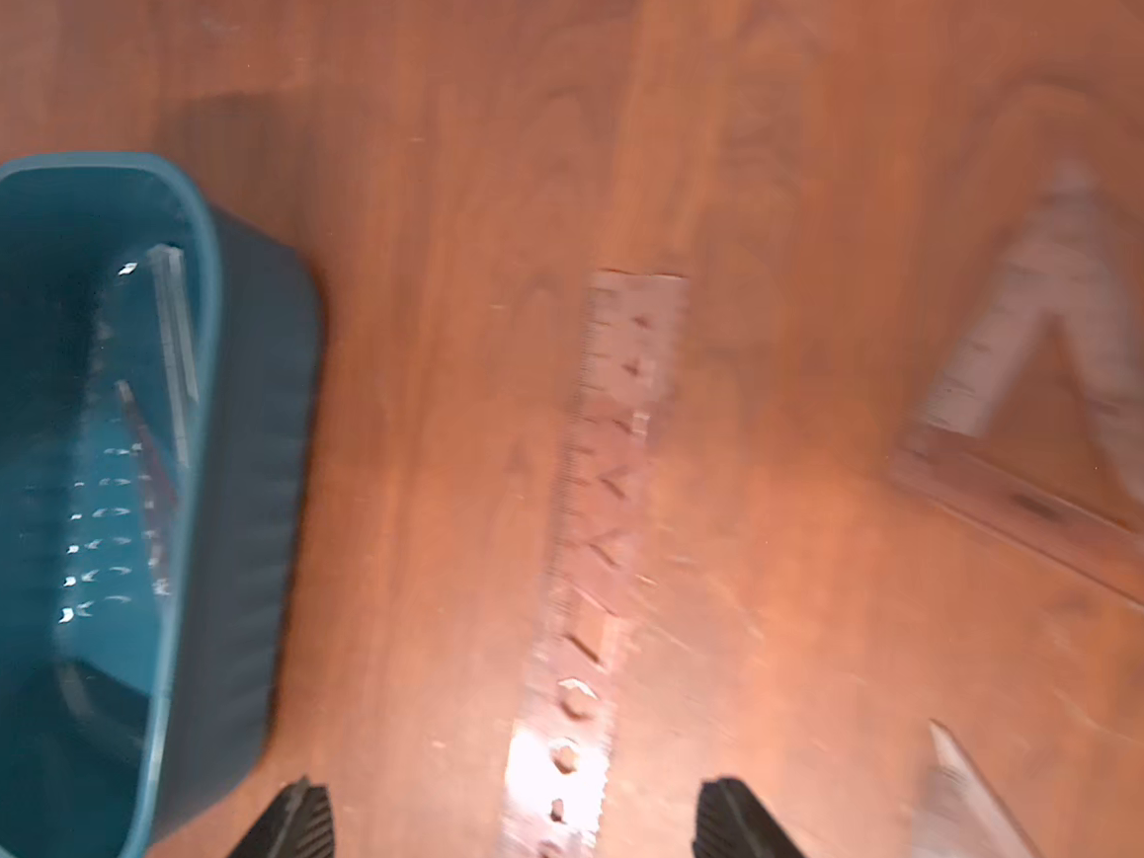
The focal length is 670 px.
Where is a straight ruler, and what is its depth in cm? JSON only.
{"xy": [558, 745], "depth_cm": 22.1}
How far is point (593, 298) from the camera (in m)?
0.221
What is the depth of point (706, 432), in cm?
20.4
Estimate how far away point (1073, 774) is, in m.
0.163
